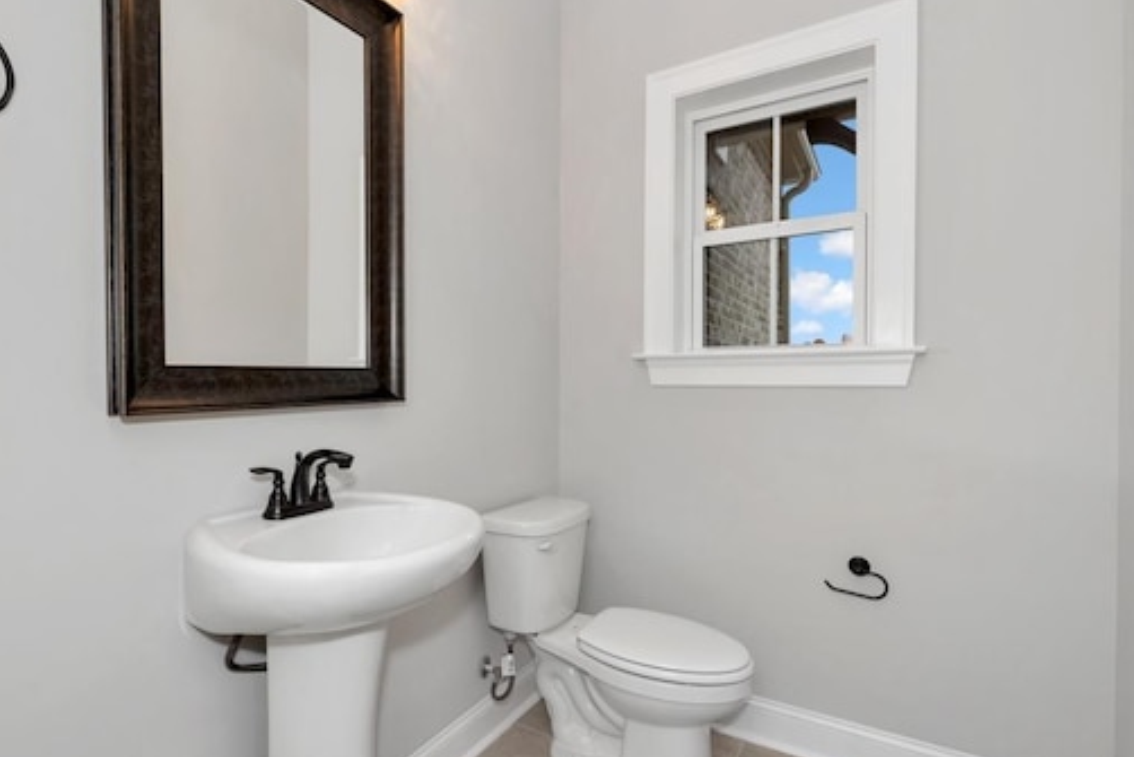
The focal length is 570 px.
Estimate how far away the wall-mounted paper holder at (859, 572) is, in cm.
161.8
